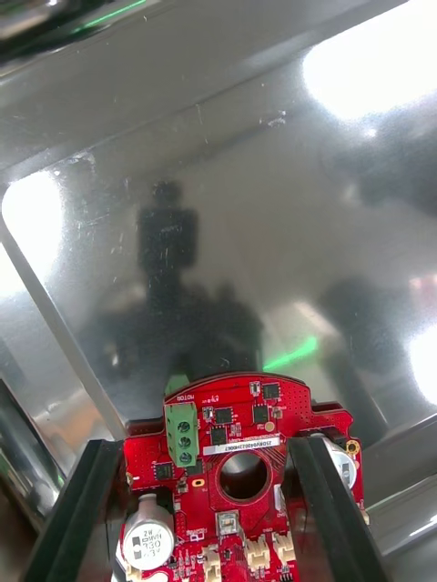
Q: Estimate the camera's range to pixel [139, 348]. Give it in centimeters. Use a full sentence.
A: The camera is separated from pixel [139, 348] by 12.5 centimeters.
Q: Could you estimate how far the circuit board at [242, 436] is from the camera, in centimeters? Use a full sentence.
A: In this image, the depth of the circuit board at [242, 436] is roughly 12.7 centimeters.
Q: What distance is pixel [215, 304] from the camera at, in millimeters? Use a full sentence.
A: Pixel [215, 304] sits 125 millimeters from the camera.
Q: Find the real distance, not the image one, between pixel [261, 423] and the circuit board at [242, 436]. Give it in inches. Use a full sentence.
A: The actual distance between pixel [261, 423] and the circuit board at [242, 436] is close to 0.3 inches.
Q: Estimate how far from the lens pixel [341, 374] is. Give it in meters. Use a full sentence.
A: From the lens, pixel [341, 374] is about 0.135 meters away.
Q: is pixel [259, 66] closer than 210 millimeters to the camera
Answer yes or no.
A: Yes
